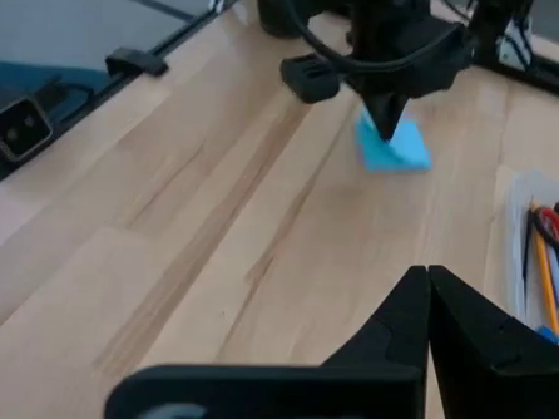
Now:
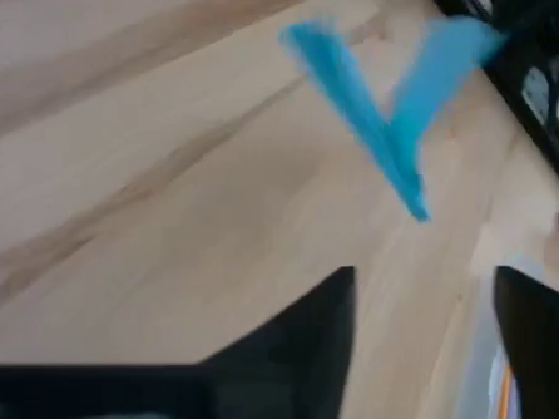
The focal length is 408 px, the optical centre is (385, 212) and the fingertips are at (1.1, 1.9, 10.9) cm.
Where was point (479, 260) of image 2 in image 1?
[502, 191]
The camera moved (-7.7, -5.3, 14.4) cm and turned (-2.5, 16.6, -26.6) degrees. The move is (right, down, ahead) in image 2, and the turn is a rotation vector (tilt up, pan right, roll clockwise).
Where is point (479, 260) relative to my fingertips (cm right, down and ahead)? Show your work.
Same point in image 1: (502, 191)
Lens distortion: small
Without the rotation = (502, 191) rotated by (2.5, -16.6, 26.6) degrees = (386, 201)
Parallax in x = 386 - 479 = -93 px
Pixels from centre = 386 - 385 = 1 px
Depth = (focal length * move right - pixels from centre * move ahead) / parallax = (408 * (-7.7) - 1 * 14.4) / (-93) = (-3141.6 - 14.4) / (-93) = -3156 / (-93) = 33.9 cm
Right of the camera = (x - centre x) * depth / focal length = (479 - 385) * 33.9 / 408 = 7.8 cm
Down from the camera = (y - centre y) * depth / focal length = (260 - 212) * 33.9 / 408 = 4.0 cm
From the fingertips = (right, down, depth) - fingertips = (7.8, 4.0, 33.9) - (1.1, 1.9, 10.9) = (6.7, 2.1, 23.0) cm
Between the fingers? no
